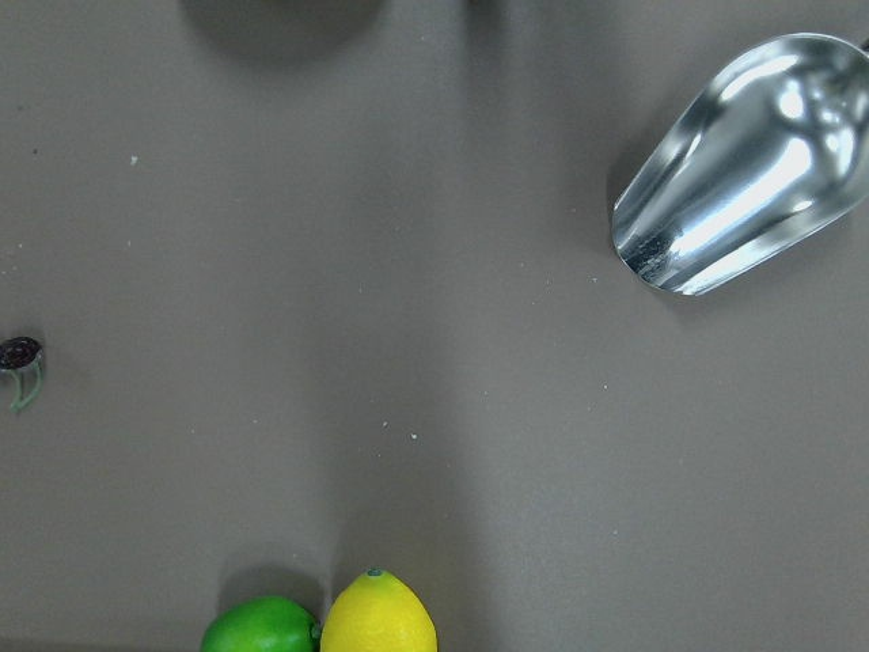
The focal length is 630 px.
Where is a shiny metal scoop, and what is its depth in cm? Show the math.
Pixel: (762, 163)
Edges: (704, 90), (795, 242)
Apparent size = √((795 - 704)² + (242 - 90)²) = 177 px
Actual size ≈ 9.4 cm
Distance from the camera = focal length · actual size / apparent size = 630 · 9.4 / 177 = 33.5 cm
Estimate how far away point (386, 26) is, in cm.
37.4
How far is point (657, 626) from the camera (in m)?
0.371
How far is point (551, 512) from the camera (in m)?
0.375
